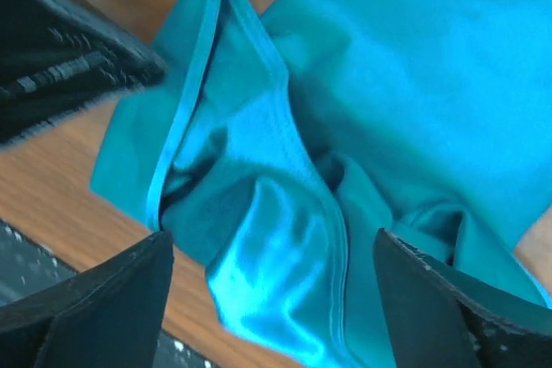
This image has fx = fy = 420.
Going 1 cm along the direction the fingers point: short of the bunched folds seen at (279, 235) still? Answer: yes
